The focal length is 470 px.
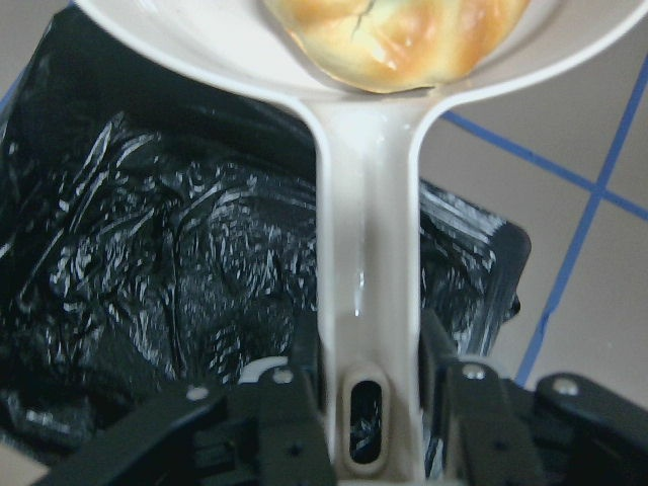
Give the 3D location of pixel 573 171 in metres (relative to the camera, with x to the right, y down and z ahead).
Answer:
(0.228, -0.065, 0.435)

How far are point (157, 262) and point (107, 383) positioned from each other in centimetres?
8.6

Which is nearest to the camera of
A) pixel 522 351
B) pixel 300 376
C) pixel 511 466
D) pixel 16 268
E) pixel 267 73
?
pixel 511 466

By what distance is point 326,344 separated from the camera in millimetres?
138

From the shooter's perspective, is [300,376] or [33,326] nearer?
[300,376]

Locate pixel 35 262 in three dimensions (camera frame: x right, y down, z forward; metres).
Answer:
(-0.197, 0.014, 0.315)

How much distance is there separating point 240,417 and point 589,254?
1.334ft

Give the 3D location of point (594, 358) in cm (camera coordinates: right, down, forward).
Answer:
(22.5, 9.9, 39.5)

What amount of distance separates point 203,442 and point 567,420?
77 millimetres

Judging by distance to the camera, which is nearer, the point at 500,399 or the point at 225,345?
the point at 500,399

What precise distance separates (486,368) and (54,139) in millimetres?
318

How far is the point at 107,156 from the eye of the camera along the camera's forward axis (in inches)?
12.62

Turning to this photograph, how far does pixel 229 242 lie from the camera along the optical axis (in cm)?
31.9

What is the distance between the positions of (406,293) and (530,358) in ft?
0.983

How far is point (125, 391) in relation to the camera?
312 mm

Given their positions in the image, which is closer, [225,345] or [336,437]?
[336,437]

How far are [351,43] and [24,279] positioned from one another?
10.99 inches

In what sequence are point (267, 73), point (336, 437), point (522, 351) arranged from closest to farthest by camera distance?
1. point (336, 437)
2. point (267, 73)
3. point (522, 351)

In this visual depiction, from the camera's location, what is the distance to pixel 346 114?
145 mm

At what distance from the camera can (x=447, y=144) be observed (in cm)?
43.5

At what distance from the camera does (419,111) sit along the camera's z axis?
142 mm

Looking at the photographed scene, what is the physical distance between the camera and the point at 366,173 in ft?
0.478

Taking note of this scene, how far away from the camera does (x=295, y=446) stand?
0.281 feet
